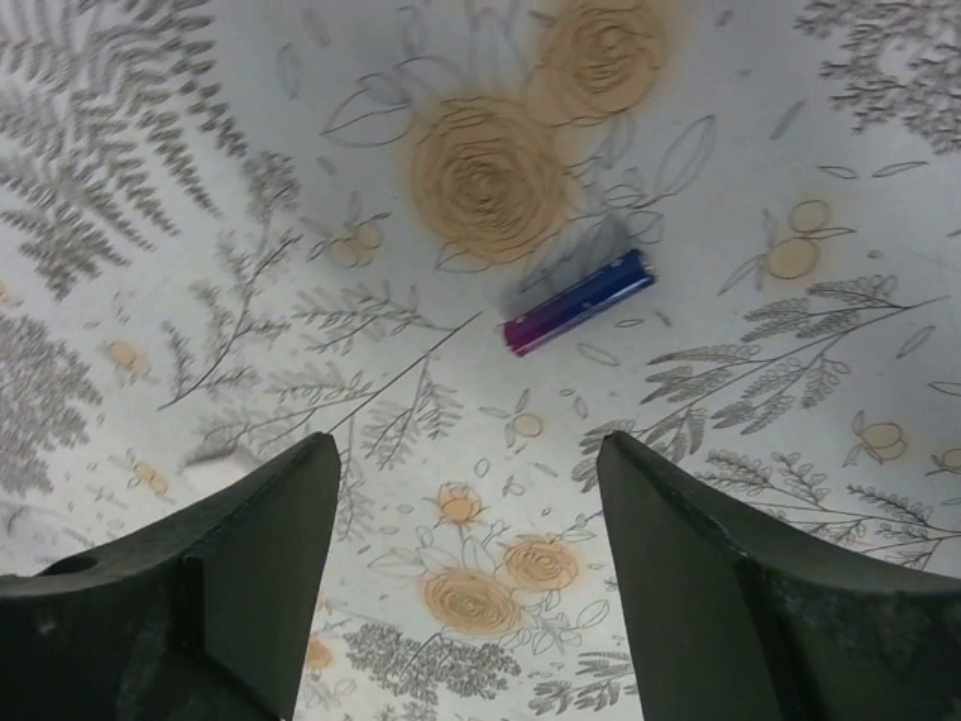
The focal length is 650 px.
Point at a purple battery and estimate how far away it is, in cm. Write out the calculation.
Location: (622, 277)
Opposite edges: (506, 342), (648, 263)
Apparent size = √((648 - 506)² + (342 - 263)²) = 162 px
Physical size ≈ 4.4 cm
Distance = focal length × physical size / apparent size = 650 × 4.4 / 162 = 17.7 cm
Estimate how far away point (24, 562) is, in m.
0.339
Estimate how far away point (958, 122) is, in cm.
13.5
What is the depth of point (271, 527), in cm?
10.2
